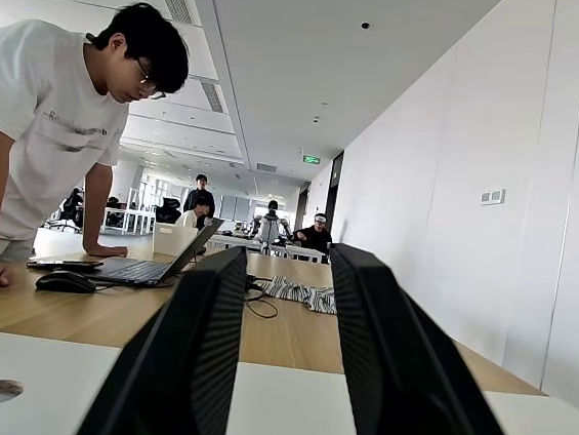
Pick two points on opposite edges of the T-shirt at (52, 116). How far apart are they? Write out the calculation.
Physical size: about 43.4 cm
Opposite edges: (34, 21), (67, 194)
Size in pixels = sqrt((67 - 34)^2 + (194 - 21)^2) = 176 px
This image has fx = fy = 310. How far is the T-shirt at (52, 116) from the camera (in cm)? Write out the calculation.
Distance from the camera = focal length * physical size / size in pixels = 310 * 43.4 / 176 = 76.4 cm
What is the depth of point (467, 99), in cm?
168.0
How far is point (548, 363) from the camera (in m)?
1.01
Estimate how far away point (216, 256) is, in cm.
8.8
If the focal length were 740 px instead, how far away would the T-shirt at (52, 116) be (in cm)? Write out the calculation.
Distance from the camera = focal length * physical size / size in pixels = 740 * 43.4 / 176 = 182.5 cm
